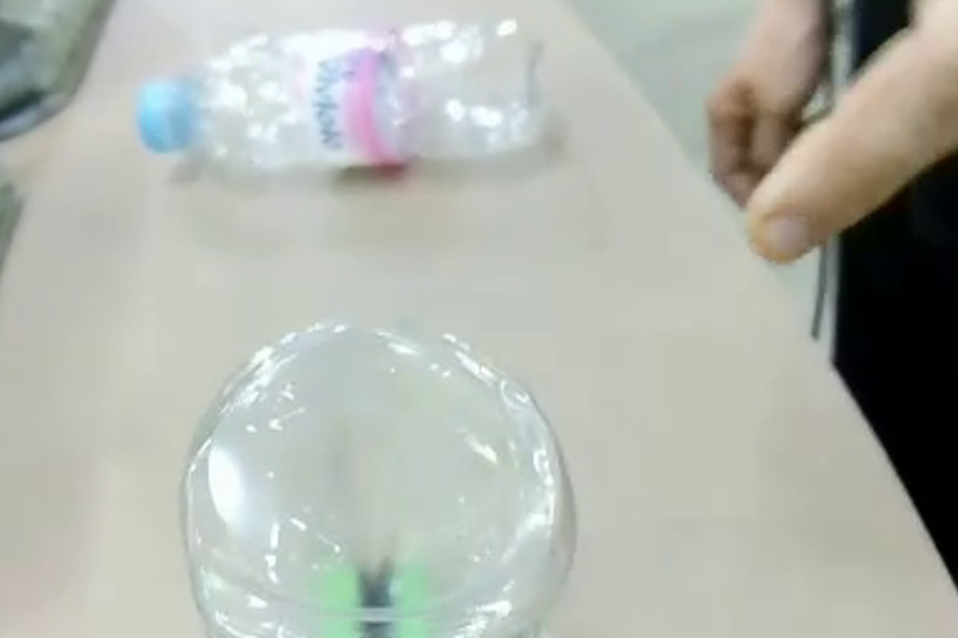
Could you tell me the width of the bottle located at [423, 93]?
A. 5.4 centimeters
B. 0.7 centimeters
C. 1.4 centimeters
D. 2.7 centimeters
A
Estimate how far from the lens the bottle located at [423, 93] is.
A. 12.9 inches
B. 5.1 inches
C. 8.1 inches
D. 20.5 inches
A
